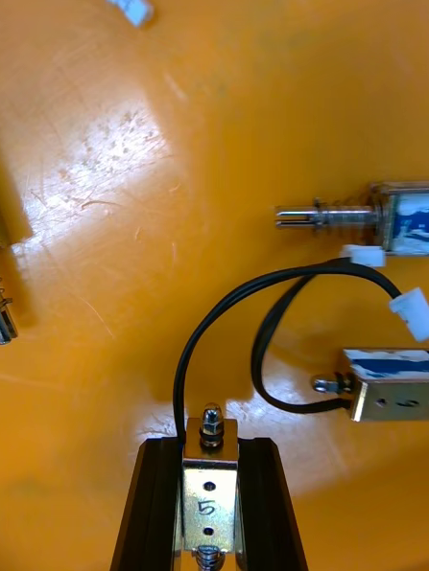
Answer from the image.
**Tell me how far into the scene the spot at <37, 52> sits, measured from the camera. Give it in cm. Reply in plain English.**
The camera is separated from the spot at <37, 52> by 8.2 cm.

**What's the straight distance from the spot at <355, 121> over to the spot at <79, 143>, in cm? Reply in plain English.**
From the spot at <355, 121> to the spot at <79, 143> it is 6.6 cm.

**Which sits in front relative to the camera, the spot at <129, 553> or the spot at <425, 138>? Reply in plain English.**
Of the spot at <129, 553> and the spot at <425, 138>, the one in front from the camera's view is the spot at <129, 553>.

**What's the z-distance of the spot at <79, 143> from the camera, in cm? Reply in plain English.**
The spot at <79, 143> has a depth from the camera of 8.9 cm.

